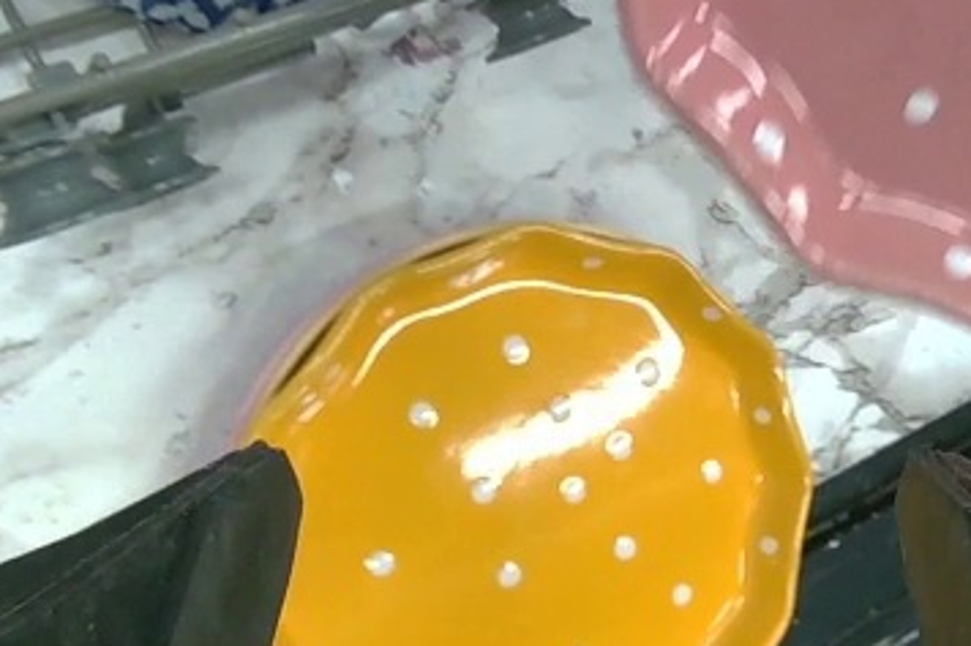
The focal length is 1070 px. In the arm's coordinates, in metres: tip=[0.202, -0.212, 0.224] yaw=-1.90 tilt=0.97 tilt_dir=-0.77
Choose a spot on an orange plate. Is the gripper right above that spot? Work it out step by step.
Orange plate: at (541, 440)
Spot straight below the gripper: (285, 392)
Offset right in the picture ≈ 0.082 m
Offset up in the picture ≈ -0.020 m
Picture right, in the arm's axes = (cos(yaw), sin(yaw)) = (cos(-1.90), sin(-1.90)) = (-0.323, -0.946)
Picture up, in the arm's axes = (-sin(yaw), cos(yaw)) = (0.946, -0.323)
Move = offset right * picture right + offset up * picture up = 0.082 * (-0.323, -0.946) + (-0.020) * (0.946, -0.323) = (-0.045, -0.071) m
Target = tip + move = (0.202, -0.212) + (-0.045, -0.071) = (0.157, -0.283) m
Length of the move = sqrt((-0.045)^2 + (-0.071)^2) = 0.084 m
Lined up (within 0.02 m)? 0.084 >= 0.02, so no
